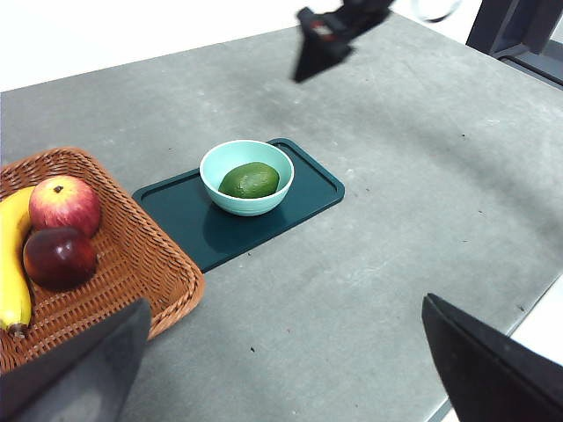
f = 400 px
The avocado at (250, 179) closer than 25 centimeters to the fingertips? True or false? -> false
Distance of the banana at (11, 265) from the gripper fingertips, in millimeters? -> Roughly 383 millimeters.
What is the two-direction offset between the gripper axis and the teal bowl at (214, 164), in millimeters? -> It's 99 millimeters left and 56 millimeters down in the gripper's frame.
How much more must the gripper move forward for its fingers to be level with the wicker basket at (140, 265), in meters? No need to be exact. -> Roughly 0.28 meters.
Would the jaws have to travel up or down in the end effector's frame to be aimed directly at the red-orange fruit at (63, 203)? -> Go down.
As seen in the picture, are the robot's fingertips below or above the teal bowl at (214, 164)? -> The robot's fingertips appear below the teal bowl at (214, 164) in the picture.
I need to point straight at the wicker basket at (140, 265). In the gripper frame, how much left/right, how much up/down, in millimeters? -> Shift 162 millimeters left and 136 millimeters down.
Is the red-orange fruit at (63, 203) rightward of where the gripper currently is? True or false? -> false
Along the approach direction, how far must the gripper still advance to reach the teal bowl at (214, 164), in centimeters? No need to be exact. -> Close to 41 centimeters.
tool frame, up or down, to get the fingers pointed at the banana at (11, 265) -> In gripper coordinates, pointing straight at the banana at (11, 265) requires the gripper to move down.
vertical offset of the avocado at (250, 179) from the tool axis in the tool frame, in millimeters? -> The TCP, moving up or down in the end effector's frame to center on the avocado at (250, 179), needs to go 68 millimeters down.
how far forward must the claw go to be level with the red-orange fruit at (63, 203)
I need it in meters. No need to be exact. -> That'd be 0.29 meters.
